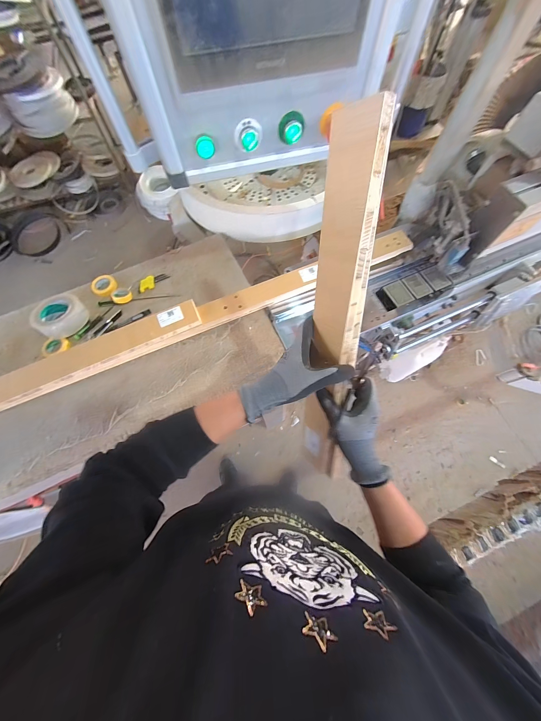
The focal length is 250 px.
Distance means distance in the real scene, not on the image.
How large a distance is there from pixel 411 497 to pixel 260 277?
1.682 metres

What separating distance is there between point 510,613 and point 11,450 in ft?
7.013

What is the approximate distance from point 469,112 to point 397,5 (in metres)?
0.372

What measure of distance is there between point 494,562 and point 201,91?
2.180 m

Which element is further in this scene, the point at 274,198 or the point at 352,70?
the point at 274,198

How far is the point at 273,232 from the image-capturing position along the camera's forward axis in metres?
0.820

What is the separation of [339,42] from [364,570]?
664 millimetres

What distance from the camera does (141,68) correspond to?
1.043ft

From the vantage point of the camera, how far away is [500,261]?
2.528 ft

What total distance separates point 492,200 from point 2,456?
1293mm

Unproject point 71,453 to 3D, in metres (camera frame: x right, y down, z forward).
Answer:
(-0.463, 0.217, 0.592)

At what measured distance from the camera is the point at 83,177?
1965 mm

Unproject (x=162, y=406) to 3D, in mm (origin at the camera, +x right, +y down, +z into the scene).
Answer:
(-266, 113, 626)

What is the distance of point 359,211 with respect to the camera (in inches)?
11.34

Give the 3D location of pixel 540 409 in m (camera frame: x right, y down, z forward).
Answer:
(1.626, 0.295, 1.528)

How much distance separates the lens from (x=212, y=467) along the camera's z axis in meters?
1.441

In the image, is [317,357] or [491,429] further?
[491,429]

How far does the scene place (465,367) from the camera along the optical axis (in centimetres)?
165.6

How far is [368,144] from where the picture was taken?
0.259 m

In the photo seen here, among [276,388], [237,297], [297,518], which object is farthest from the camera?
[237,297]

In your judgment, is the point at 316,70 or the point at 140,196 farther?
the point at 140,196

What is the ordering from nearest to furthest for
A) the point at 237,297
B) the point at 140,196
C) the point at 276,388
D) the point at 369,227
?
the point at 369,227
the point at 276,388
the point at 237,297
the point at 140,196

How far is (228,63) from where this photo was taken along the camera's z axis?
0.332 meters
